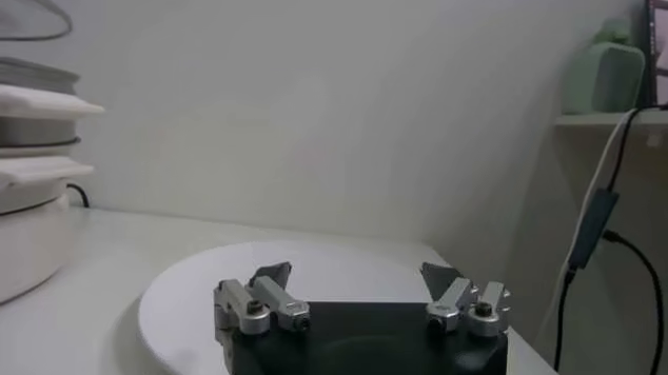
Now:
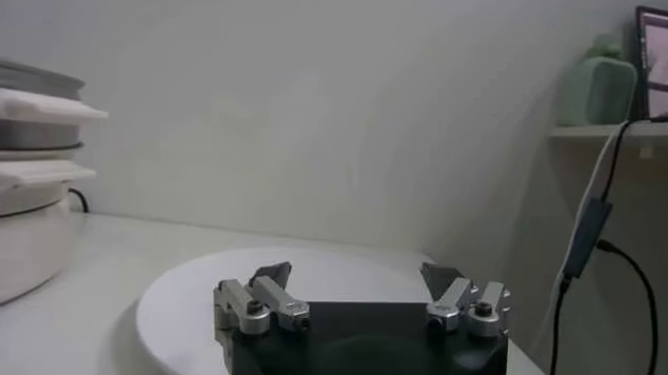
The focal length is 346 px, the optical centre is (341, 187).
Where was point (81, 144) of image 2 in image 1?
[78, 140]
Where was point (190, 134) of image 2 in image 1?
[189, 127]
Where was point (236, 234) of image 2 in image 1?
[238, 228]
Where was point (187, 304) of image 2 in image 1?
[189, 301]
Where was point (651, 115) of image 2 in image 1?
[659, 102]
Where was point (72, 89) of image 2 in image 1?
[66, 83]
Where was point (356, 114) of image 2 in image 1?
[358, 105]
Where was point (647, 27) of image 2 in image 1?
[656, 11]
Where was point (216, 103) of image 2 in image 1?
[215, 96]
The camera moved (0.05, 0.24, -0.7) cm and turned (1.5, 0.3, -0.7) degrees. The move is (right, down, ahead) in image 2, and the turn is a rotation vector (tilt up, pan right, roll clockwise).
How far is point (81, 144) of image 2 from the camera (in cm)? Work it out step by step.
Match in image 1: (78, 140)
Lens distortion: small
Corrected for the turn = (78, 140) rotated by (-1.5, -0.3, 0.7) degrees = (77, 146)
Disparity in x = 77 - 81 = -4 px, too small to triangulate
Estimated depth ≈ 38.6 cm
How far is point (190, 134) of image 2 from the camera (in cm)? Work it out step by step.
Match in image 1: (189, 127)
Lens distortion: small
Corrected for the turn = (189, 127) rotated by (-1.5, -0.3, 0.7) degrees = (188, 134)
Disparity in x = 188 - 190 = -2 px, too small to triangulate
Estimated depth ≈ 62.1 cm
